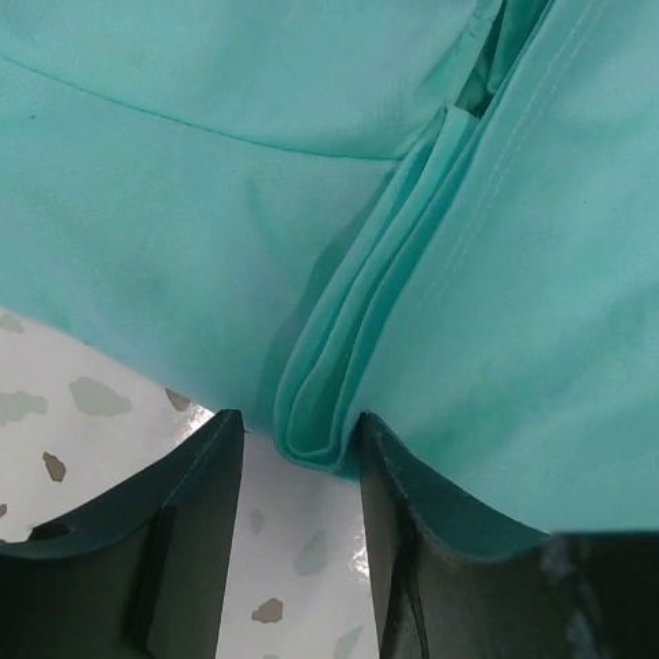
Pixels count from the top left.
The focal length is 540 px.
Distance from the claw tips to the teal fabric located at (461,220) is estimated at 0.070 m.
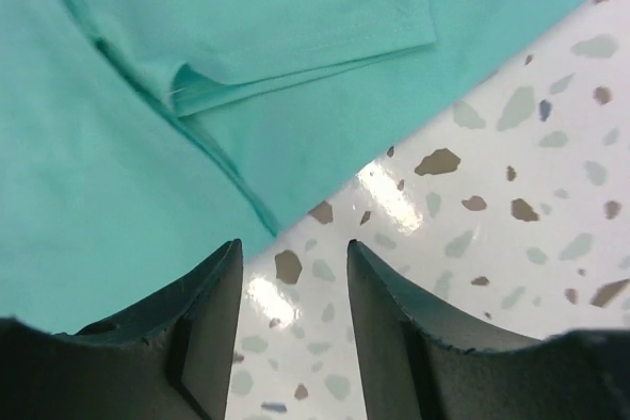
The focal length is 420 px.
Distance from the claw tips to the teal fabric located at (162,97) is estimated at 0.112 m.
